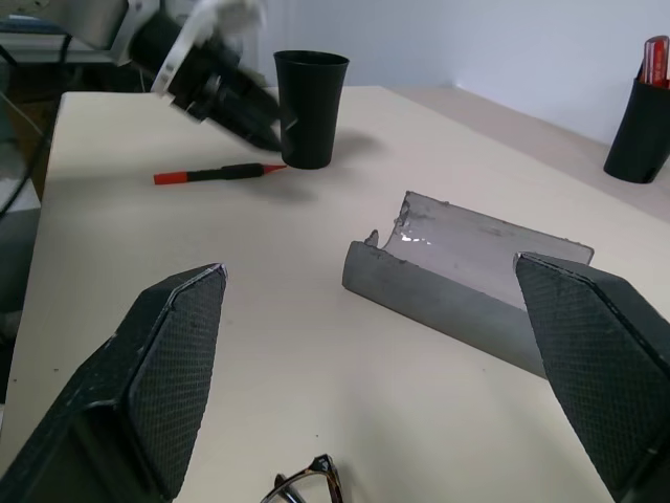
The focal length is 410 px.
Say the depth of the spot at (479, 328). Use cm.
25.7 cm
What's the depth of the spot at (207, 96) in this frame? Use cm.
32.6 cm
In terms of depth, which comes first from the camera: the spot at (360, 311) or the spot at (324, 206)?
the spot at (360, 311)
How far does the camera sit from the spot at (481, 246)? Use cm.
33.1 cm
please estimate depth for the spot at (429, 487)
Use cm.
18.8 cm
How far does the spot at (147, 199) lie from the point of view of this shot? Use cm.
38.5 cm
